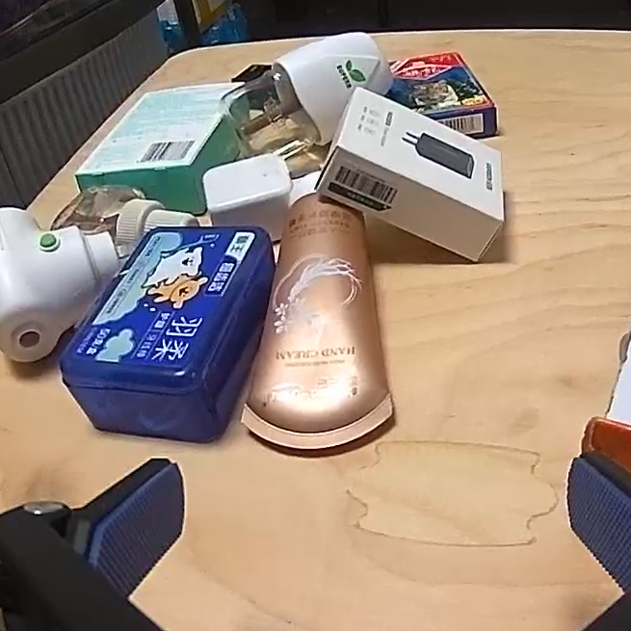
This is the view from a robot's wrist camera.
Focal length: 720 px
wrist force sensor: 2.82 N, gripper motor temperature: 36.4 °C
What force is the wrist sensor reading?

The wrist force sensor reads 2.82 N.

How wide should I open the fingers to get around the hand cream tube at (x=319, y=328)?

Around 0.044 metres.

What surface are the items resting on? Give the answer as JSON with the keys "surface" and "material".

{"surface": "tabletop", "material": "light wood or wood-look"}

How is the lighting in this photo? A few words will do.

Bright and fairly even

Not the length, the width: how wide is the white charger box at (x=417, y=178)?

Around 0.076 metres.

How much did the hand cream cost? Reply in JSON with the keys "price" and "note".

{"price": null, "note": "The photo doesn't show what the hand cream cost, so I can't tell."}

